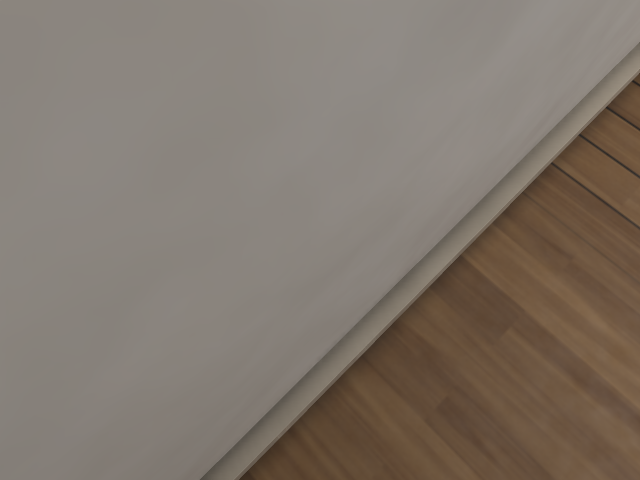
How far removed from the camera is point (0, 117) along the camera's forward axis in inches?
6.16

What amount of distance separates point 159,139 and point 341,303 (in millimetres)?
615

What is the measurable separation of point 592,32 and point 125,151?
797 mm

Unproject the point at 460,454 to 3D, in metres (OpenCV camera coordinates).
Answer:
(0.310, 0.474, 1.083)

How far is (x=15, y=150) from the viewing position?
0.169 meters

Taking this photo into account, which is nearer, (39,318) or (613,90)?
(39,318)

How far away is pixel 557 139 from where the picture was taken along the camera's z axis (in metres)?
1.228

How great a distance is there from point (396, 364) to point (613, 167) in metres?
0.775

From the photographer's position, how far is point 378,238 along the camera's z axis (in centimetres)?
67.0

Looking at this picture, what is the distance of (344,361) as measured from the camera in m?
1.081

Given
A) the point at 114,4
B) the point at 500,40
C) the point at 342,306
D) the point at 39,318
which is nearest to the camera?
the point at 114,4

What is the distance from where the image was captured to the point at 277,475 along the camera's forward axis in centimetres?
109.5

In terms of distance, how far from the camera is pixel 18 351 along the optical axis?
250 mm

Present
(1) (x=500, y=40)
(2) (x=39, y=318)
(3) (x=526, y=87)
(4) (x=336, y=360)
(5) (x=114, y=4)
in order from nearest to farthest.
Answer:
(5) (x=114, y=4)
(2) (x=39, y=318)
(1) (x=500, y=40)
(3) (x=526, y=87)
(4) (x=336, y=360)

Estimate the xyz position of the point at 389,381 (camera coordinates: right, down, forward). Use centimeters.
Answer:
(16.3, 33.1, 114.6)

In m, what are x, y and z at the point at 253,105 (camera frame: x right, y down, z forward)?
(-0.034, -0.069, 0.250)

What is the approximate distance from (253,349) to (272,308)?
0.091 metres

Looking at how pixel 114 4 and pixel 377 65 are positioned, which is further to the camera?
pixel 377 65

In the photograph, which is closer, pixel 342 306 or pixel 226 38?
pixel 226 38

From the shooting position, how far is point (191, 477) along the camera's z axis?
924 millimetres

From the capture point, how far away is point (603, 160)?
129.7 cm

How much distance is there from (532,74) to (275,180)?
0.493m

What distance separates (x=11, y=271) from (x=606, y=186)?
138.5 centimetres
